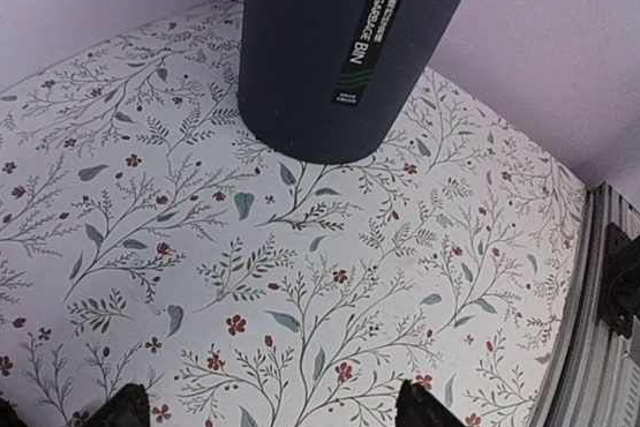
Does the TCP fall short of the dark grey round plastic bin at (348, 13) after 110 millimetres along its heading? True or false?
true
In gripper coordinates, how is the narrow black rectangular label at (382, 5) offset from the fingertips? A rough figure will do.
right by 81 millimetres; up by 112 millimetres; forward by 239 millimetres
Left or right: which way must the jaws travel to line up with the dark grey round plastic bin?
right
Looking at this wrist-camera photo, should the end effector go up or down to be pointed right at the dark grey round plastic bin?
up
